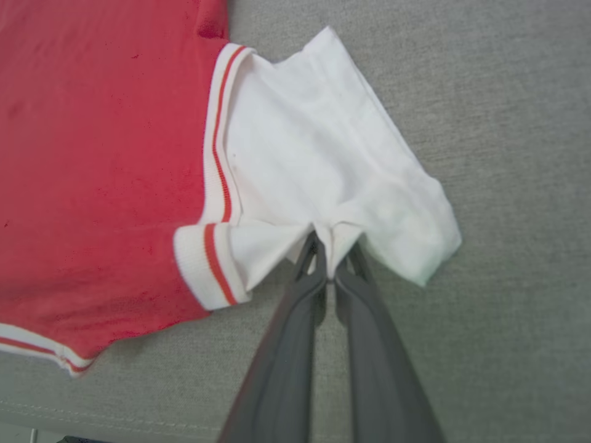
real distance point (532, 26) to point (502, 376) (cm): 15.2
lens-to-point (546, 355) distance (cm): 9.9
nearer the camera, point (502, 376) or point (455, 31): point (502, 376)
